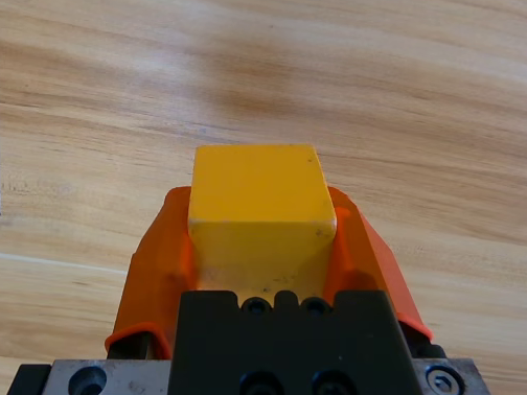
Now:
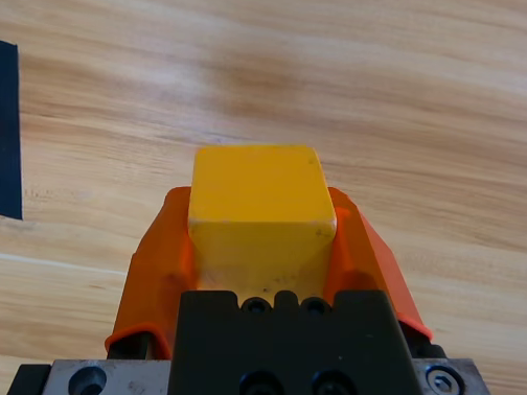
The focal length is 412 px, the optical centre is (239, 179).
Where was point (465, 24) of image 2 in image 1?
[460, 7]
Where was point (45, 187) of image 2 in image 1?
[23, 180]
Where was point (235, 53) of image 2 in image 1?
[220, 38]
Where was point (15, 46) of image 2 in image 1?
out of view
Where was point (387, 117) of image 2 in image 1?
[378, 105]
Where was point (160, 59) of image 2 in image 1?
[141, 44]
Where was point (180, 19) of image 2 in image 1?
[161, 2]
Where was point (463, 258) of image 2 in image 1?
[456, 251]
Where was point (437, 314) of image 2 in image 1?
[430, 307]
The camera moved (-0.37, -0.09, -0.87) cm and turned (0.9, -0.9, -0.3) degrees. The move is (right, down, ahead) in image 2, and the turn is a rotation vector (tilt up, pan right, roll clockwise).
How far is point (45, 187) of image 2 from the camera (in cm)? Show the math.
In image 1: (23, 180)
Lens distortion: small
With the camera's turn undone = (23, 180) rotated by (-0.9, 0.9, 0.3) degrees = (31, 185)
Parallax in x = 31 - 45 = -14 px
Pixels from centre = 31 - 239 = -208 px
Depth = (focal length * move right - pixels from centre * move ahead) / parallax = (412 * (-0.37) - (-208) * (-0.87)) / (-14) = (-152.44 - 180.96) / (-14) = -333.4 / (-14) = 23.8 cm
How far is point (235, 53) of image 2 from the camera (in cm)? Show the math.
In image 1: (220, 38)
Lens distortion: small
With the camera's turn undone = (220, 38) rotated by (-0.9, 0.9, 0.3) degrees = (227, 45)
Parallax in x = 227 - 235 = -8 px, too small to triangulate
Depth: about 20.1 cm
